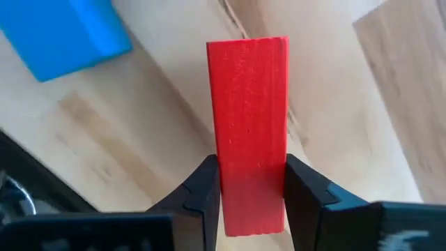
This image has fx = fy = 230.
> Would the red bar @ [251, 132] go between two walls 17 millimeters apart?
no
